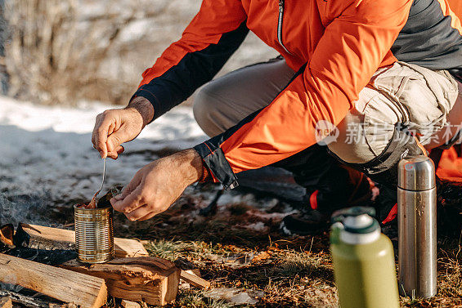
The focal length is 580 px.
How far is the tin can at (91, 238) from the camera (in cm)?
239.8
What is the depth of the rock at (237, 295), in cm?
237.5
